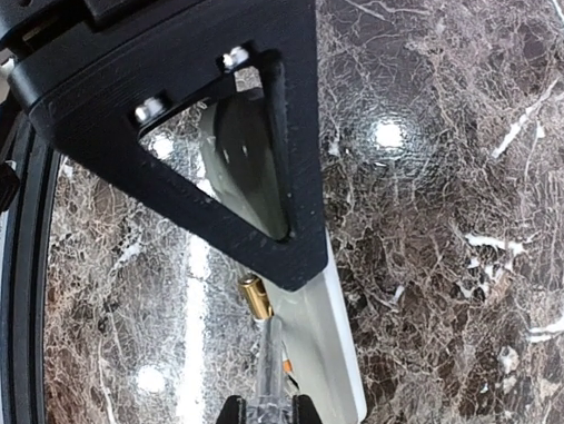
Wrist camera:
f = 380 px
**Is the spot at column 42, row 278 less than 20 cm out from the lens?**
No

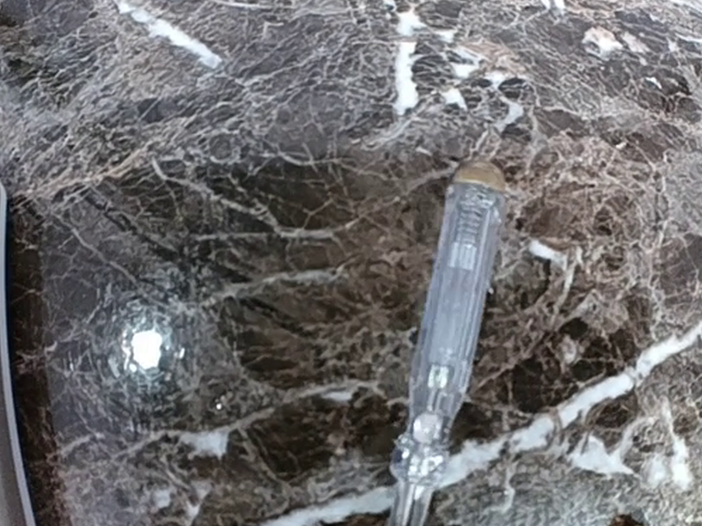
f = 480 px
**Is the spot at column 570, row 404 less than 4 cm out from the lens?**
No

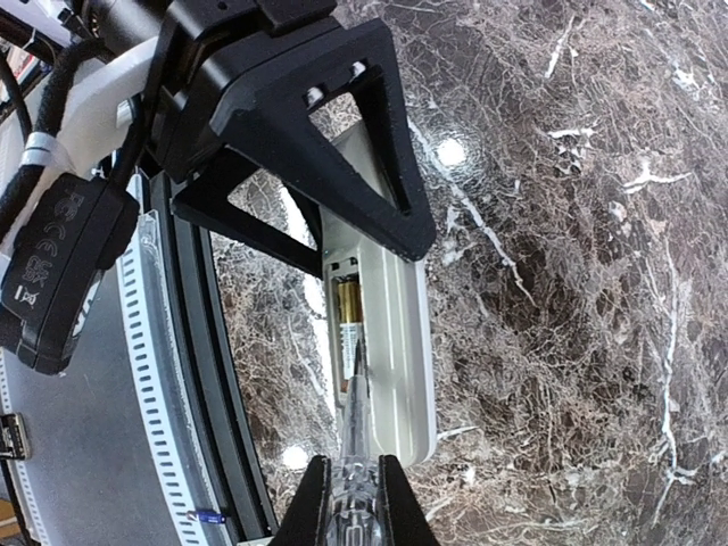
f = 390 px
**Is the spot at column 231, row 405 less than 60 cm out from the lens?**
Yes

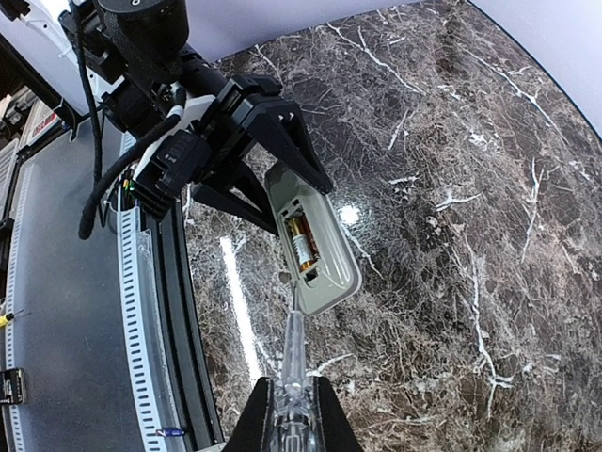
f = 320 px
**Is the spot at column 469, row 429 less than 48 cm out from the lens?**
Yes

